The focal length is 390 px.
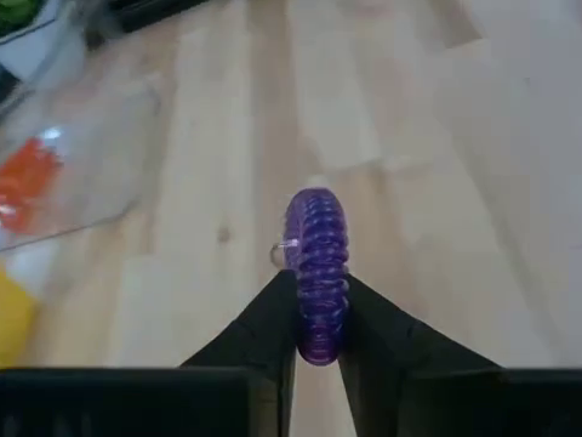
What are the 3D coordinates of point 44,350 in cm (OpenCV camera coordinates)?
(-15.2, 8.1, 23.5)

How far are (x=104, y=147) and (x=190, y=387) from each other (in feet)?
1.15

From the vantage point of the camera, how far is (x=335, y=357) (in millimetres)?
86

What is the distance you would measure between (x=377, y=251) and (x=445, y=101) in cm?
11.1

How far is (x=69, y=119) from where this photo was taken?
0.39m

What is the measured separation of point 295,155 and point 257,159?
0.03 metres

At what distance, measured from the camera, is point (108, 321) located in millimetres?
232

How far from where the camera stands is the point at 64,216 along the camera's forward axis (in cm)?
30.2

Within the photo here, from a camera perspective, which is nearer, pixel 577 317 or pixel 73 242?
pixel 577 317

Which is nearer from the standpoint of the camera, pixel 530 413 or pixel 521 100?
pixel 530 413

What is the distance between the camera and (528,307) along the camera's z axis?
16.7 centimetres

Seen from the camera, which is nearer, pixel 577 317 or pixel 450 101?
pixel 577 317

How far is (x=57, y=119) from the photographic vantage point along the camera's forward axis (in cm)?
39.6

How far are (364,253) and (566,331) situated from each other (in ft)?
0.30

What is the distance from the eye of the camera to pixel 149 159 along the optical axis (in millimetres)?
307

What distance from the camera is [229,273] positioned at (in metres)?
0.22

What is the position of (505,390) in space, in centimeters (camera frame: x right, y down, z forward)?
(2.1, 1.6, 3.8)

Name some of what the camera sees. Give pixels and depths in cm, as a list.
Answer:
- orange keychains [21,193]: 31.7 cm
- purple keychain [315,273]: 8.6 cm
